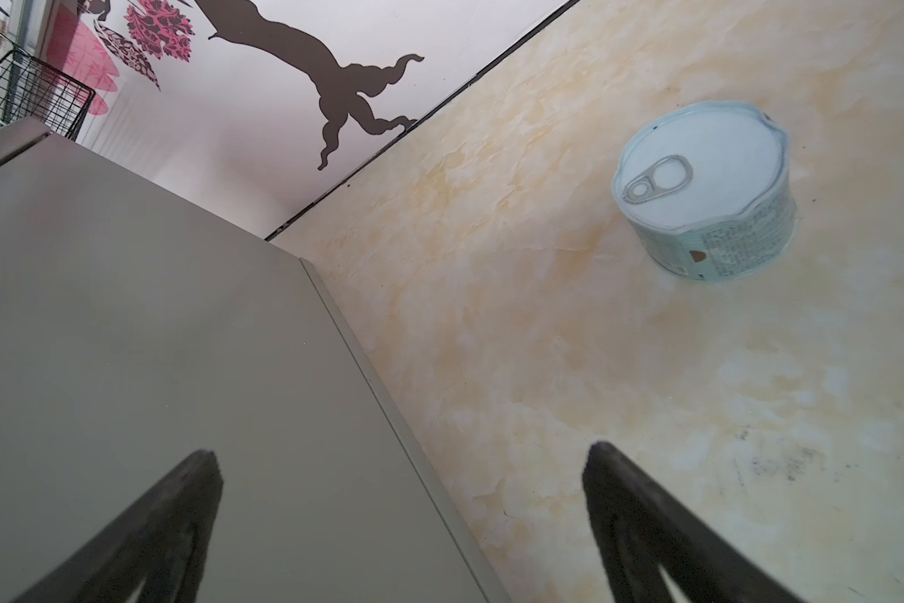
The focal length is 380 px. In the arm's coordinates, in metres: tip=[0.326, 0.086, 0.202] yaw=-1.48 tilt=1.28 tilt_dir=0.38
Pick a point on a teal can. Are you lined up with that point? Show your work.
Teal can: at (705, 204)
Going straight down, the gripper lands at: (641, 525)
Offset right in the image ~ 0.095 m
Offset up in the image ~ 0.113 m
Image right, in the arm's axes = (cos(yaw), sin(yaw)) = (cos(-1.48), sin(-1.48)) = (0.091, -0.996)
Image up, in the arm's axes = (-sin(yaw), cos(yaw)) = (0.996, 0.091)
Move = offset right * image right + offset up * image up = 0.095 * (0.091, -0.996) + 0.113 * (0.996, 0.091) = (0.121, -0.084) m
Goal = tip + move = (0.326, 0.086) + (0.121, -0.084) = (0.447, 0.002) m
Distance to move = sqrt(0.121**2 + (-0.084)**2) = 0.147 m
Lined up (within 0.02 m)? 0.147 >= 0.02, so no
